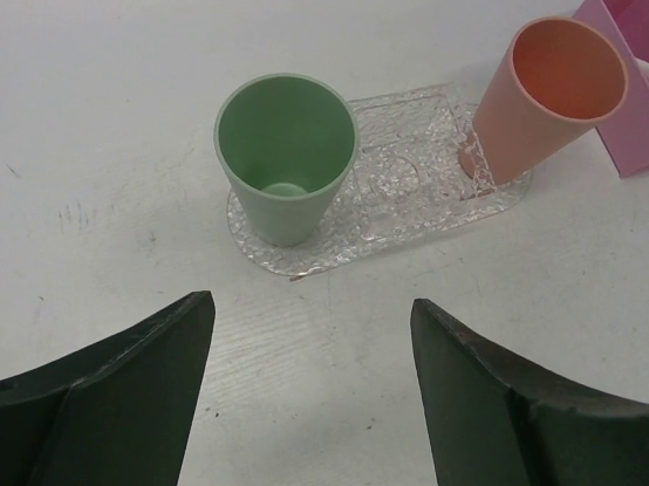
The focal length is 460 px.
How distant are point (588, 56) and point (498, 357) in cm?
33.7

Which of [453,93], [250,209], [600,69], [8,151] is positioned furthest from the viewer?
[453,93]

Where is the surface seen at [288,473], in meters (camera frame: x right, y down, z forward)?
(-0.027, 0.173, 0.340)

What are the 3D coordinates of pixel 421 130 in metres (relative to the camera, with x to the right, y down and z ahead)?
(0.092, -0.107, 0.440)

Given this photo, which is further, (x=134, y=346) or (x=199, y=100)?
(x=199, y=100)

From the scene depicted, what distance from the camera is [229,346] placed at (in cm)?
36.4

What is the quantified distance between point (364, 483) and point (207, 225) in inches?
9.48

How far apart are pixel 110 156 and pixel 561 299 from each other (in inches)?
16.42

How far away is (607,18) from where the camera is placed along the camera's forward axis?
41.8 centimetres

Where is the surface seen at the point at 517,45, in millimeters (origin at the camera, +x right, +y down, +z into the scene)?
(138, -141, 329)

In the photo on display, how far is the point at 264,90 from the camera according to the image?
296 mm

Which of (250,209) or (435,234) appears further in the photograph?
(435,234)

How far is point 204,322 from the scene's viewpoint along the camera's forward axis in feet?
0.472

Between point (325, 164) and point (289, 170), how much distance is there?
0.162ft

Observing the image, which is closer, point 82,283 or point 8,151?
point 82,283

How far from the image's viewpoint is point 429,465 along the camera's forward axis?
13.85 inches

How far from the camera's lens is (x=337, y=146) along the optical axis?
0.312 meters

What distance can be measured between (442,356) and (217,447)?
11.25 inches

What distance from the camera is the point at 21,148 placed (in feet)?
1.299

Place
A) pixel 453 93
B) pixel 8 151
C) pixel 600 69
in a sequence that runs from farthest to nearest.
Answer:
pixel 453 93 > pixel 8 151 > pixel 600 69

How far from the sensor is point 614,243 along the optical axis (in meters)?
0.428

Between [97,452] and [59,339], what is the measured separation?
1.059 feet

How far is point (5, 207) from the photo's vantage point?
378mm
